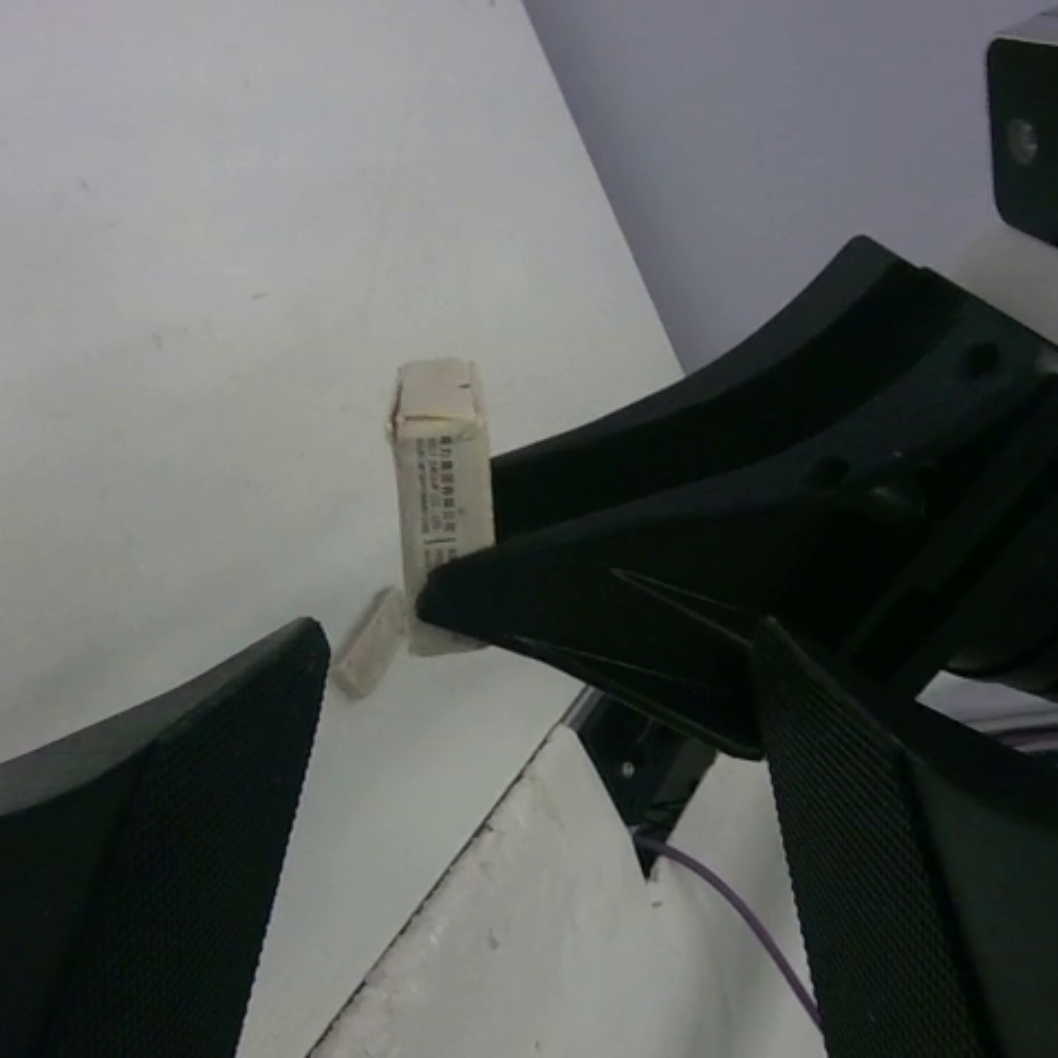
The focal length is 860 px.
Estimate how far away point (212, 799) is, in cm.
10.3
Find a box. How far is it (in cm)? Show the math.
Location: (441, 474)
Edges: (400, 510), (492, 503)
Size in the image = √((492 − 400)² + (510 − 503)²) = 92 px
Real size ≈ 1.7 cm
Distance = focal length × real size / size in the image = 860 × 1.7 / 92 = 15.9 cm
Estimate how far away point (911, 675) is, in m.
0.177
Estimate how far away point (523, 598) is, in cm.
17.0
